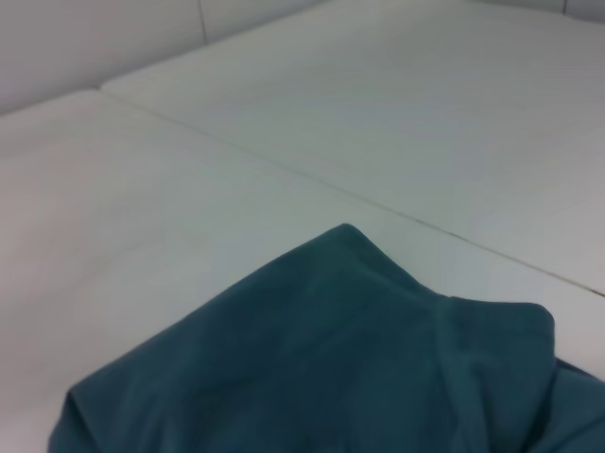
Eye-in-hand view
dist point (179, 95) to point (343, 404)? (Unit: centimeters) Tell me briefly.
Straight-line distance, point (179, 95) to point (343, 404): 55.8 centimeters.
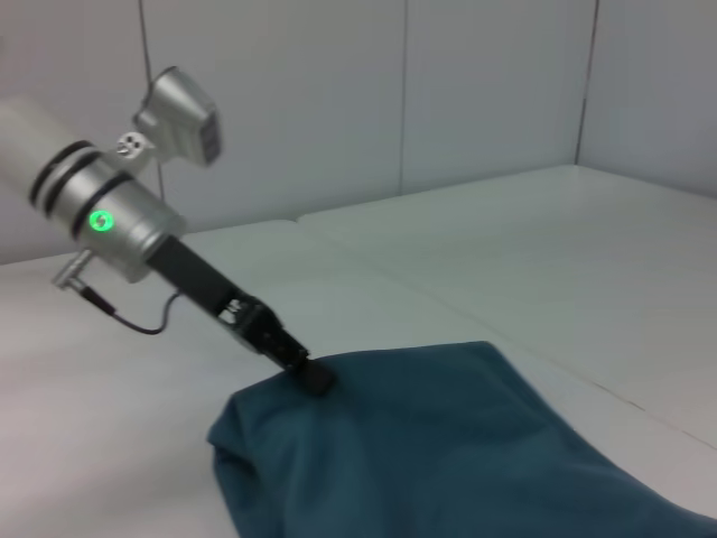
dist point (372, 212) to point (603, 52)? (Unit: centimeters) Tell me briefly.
Straight-line distance, point (372, 212) to point (603, 52): 50.3 centimeters.
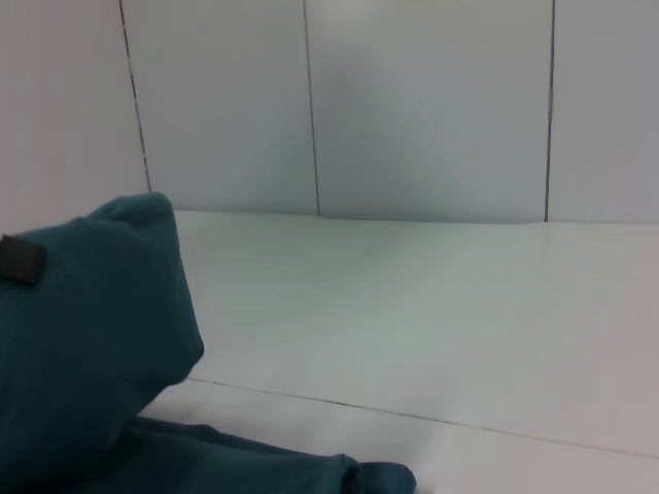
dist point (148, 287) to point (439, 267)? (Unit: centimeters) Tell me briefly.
Straight-line distance, point (148, 287) to point (439, 267): 50.7 centimeters.
